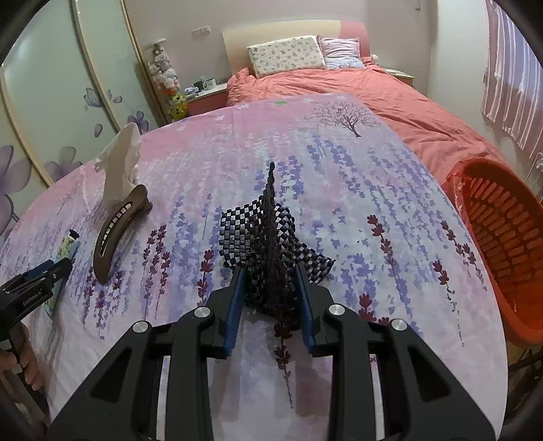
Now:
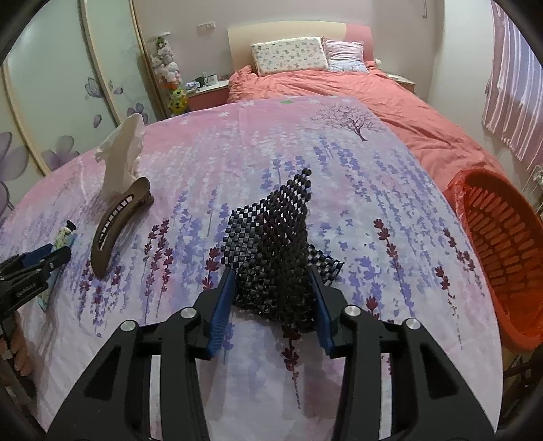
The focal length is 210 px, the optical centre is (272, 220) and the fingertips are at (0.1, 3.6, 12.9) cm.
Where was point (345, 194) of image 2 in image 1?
[338, 192]
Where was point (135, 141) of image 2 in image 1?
[132, 150]
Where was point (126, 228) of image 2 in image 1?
[126, 235]
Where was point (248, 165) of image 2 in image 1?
[242, 167]
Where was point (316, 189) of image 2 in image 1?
[308, 188]
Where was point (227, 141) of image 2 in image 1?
[222, 145]
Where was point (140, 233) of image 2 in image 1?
[139, 239]
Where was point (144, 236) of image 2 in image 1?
[143, 242]
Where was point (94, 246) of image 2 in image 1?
[96, 253]
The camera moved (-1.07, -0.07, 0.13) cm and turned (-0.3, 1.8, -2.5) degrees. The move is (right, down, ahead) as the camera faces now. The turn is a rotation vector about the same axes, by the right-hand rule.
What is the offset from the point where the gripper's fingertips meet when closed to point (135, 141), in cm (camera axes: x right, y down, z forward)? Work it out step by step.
Match in image 1: (132, 150)
Lens distortion: too large to triangulate
Depth ≈ 18.8 cm
Right of the camera ≈ -15.5 cm
Down from the camera ≈ -8.9 cm
From the fingertips = (right, down, depth) − fingertips = (-15.5, -8.9, 18.8) − (0.1, 3.6, 12.9) = (-15.6, -12.5, 5.9) cm
If I closed now, would that point be between the fingertips? no
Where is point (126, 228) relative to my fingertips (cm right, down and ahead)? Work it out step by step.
Match in image 1: (126, 235)
Lens distortion: too large to triangulate
Depth ≈ 17.0 cm
Right of the camera ≈ -14.3 cm
Down from the camera ≈ 0.8 cm
From the fingertips = (right, down, depth) − fingertips = (-14.3, 0.8, 17.0) − (0.1, 3.6, 12.9) = (-14.4, -2.8, 4.1) cm
If I closed now, would that point be between the fingertips? no
